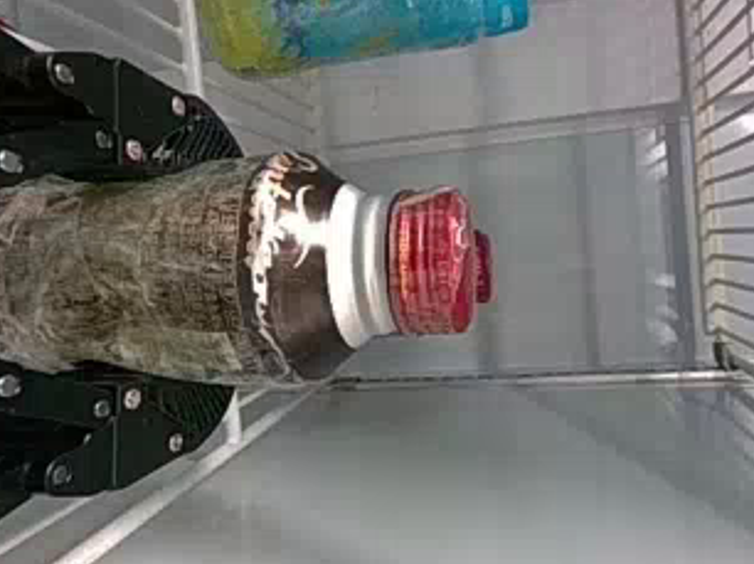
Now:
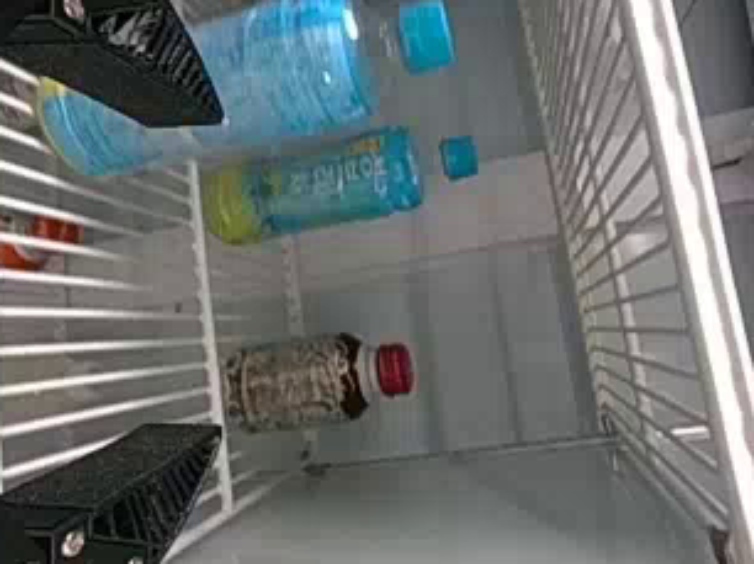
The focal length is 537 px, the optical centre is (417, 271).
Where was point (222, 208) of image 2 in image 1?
[227, 13]
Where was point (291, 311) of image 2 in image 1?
hidden
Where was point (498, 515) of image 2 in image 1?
[630, 491]
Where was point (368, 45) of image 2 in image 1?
out of view
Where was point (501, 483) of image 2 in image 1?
[604, 431]
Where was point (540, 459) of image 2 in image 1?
[640, 397]
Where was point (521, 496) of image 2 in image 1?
[644, 456]
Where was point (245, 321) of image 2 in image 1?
hidden
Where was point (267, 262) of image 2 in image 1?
[287, 119]
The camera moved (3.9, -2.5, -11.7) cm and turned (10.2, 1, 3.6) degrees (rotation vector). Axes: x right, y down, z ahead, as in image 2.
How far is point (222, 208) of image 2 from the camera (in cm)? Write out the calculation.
Same point in image 1: (227, 13)
Lens distortion: small
Corrected for the turn = (227, 13) rotated by (-10.2, -1, -3.6) degrees = (217, 133)
Disparity in y = 133 - 208 = -75 px
Pixels from centre = 133 - 271 = -138 px
Depth = (focal length * move down - pixels from centre * move ahead) / disparity = (537 * (-2.5) - (-138) * (-11.7)) / (-75) = (-1342.5 - 1614.6) / (-75) = -2957.1 / (-75) = 39.4 cm
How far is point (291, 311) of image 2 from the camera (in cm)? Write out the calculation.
Same point in image 1: hidden, so can't triangulate
Depth ≈ 54.1 cm
